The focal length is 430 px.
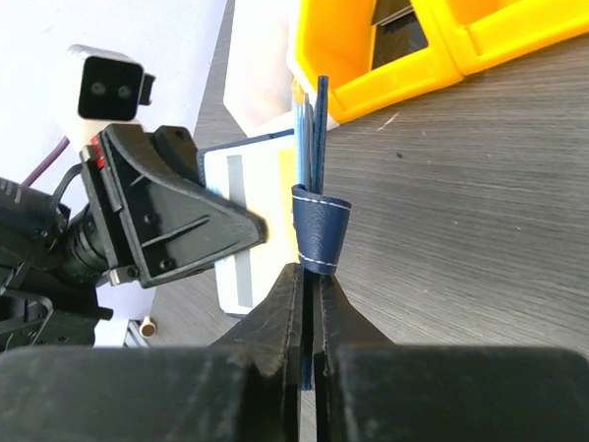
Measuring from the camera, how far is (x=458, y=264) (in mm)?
281

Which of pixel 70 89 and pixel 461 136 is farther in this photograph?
pixel 461 136

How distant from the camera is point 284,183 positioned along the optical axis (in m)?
0.215

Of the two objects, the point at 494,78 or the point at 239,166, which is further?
the point at 494,78

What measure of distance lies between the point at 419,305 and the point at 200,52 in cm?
61.4

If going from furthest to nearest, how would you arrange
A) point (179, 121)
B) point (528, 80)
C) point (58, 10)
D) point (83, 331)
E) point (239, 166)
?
1. point (179, 121)
2. point (58, 10)
3. point (83, 331)
4. point (528, 80)
5. point (239, 166)

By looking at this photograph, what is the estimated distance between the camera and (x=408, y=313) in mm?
307

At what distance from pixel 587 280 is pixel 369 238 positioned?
0.539ft

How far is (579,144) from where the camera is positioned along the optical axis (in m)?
0.233

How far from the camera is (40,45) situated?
62.5 cm

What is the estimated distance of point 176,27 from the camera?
0.717 m

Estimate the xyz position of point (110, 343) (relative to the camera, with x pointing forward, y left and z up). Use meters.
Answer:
(0.779, 0.330, -0.220)

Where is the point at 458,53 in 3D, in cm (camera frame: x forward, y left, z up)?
(26.1, -10.3, 10.5)

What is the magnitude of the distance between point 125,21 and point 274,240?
1.998 feet

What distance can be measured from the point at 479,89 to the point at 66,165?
60.3cm

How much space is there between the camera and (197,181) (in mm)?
268

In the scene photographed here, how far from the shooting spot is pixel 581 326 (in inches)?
8.51

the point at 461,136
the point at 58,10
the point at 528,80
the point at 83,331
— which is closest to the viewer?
the point at 528,80

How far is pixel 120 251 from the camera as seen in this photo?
26.2 centimetres

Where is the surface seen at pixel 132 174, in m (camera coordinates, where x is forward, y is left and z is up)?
(0.263, 0.098, 0.028)

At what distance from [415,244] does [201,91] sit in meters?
0.513

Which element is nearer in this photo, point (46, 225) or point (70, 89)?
point (70, 89)

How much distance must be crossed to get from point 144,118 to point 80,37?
142mm
